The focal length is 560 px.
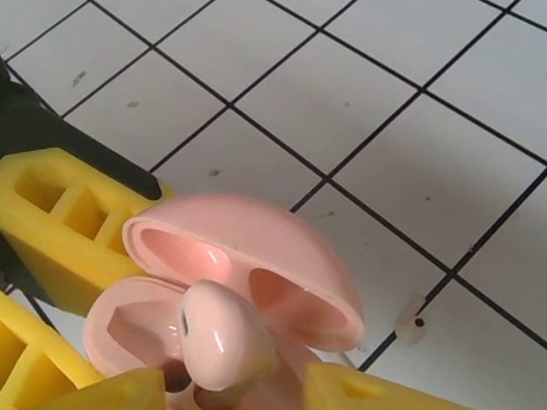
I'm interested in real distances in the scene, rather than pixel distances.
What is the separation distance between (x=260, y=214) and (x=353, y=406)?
0.039 meters

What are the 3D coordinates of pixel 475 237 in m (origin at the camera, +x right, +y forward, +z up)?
(0.123, 0.353, -0.019)

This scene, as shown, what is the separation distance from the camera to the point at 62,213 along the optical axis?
0.118 m

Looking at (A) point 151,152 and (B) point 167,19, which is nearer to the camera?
(A) point 151,152

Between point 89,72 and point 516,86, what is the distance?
33.3 centimetres

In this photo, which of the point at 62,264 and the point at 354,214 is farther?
the point at 354,214

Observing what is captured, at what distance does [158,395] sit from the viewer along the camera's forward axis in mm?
85

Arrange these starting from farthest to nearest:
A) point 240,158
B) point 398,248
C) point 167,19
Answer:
point 167,19, point 240,158, point 398,248

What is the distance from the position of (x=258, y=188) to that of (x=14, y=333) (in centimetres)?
28.8

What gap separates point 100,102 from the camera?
442mm

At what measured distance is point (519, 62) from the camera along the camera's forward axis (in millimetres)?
413

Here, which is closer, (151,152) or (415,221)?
(415,221)

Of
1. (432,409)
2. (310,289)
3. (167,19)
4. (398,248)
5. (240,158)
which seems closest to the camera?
(432,409)

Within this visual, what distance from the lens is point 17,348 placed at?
0.105 m

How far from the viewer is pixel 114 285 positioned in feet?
0.346

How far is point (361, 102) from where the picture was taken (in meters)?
0.412

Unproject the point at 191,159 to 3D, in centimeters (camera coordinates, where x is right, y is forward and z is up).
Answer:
(-6.1, 40.4, 3.3)

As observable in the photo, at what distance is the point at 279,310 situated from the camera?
0.109 m

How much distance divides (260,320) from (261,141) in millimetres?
316

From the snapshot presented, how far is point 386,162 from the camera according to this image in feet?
1.265

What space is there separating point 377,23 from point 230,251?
0.393 m

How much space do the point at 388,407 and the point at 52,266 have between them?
7.7 cm

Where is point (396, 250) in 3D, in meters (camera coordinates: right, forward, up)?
(0.075, 0.354, -0.028)
